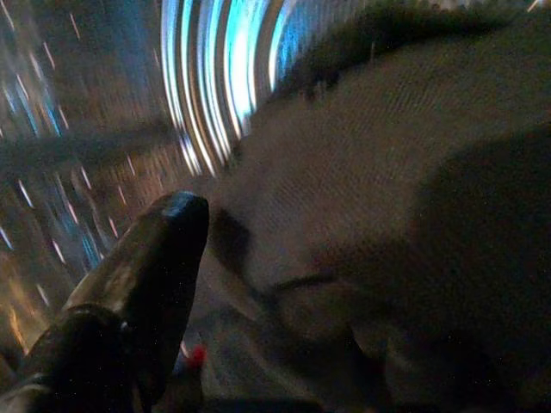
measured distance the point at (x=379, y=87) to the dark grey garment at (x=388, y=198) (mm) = 25
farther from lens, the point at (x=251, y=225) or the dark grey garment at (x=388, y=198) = point at (x=251, y=225)
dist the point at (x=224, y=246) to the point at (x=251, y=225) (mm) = 14
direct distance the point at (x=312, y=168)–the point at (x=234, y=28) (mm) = 454
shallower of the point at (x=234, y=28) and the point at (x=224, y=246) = point at (x=224, y=246)
